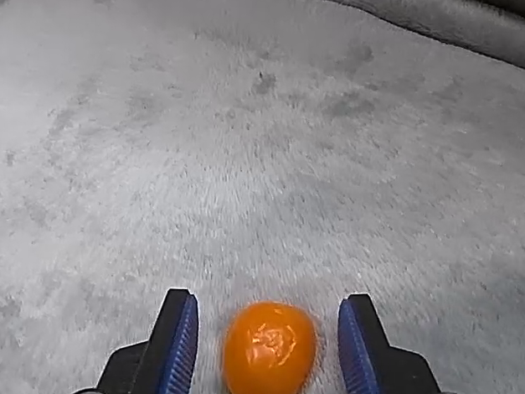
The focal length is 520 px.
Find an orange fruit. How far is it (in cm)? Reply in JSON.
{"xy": [266, 356], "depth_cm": 12.1}
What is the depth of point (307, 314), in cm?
13.8
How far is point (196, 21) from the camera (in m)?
0.202
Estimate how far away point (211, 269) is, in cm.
15.4
